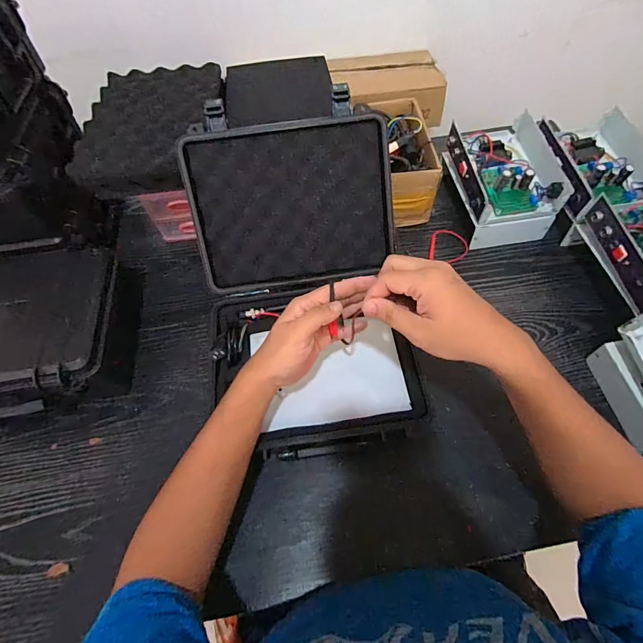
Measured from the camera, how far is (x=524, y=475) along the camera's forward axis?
20.52 inches

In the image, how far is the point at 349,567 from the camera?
1.594ft

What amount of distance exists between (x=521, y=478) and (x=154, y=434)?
0.52 meters

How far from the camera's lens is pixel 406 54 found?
41.53 inches

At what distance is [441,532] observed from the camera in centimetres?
51.3

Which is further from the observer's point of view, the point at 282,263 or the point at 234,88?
the point at 234,88

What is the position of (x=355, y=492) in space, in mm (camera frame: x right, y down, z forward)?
(48, 228, 523)

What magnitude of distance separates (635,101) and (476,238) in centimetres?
118.8

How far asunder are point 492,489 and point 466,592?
0.527ft

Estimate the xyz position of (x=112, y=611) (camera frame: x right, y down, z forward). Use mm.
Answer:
(-182, 251, 352)

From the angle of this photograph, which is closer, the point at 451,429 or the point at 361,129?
the point at 361,129

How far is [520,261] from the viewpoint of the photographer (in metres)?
0.67

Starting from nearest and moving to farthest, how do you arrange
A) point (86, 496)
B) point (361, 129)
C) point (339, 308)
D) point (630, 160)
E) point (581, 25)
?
1. point (339, 308)
2. point (361, 129)
3. point (86, 496)
4. point (630, 160)
5. point (581, 25)

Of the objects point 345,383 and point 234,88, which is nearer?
point 345,383

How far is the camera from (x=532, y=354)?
13.53 inches

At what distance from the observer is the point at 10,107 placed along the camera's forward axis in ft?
1.63

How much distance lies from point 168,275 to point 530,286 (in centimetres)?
67.5

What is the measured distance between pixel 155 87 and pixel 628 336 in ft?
2.65

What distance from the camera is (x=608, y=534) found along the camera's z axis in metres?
0.34

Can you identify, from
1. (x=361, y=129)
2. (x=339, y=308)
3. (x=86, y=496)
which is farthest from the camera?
(x=86, y=496)

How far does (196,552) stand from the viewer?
38.9cm

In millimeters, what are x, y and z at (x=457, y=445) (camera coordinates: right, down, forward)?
(195, 174, 545)

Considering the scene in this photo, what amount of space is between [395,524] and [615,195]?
0.66 meters
